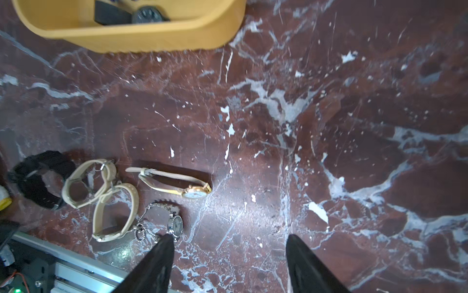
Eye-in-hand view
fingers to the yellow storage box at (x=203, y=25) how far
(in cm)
15.0

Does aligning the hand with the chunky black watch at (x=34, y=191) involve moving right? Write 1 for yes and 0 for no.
0

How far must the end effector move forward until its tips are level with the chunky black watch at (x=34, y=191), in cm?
12.4

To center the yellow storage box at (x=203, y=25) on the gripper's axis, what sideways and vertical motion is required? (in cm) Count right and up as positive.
[-2.2, 11.1]

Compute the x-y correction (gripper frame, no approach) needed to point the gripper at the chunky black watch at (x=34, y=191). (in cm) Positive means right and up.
[-28.6, -7.4]

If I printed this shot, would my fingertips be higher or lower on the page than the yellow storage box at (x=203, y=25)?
lower

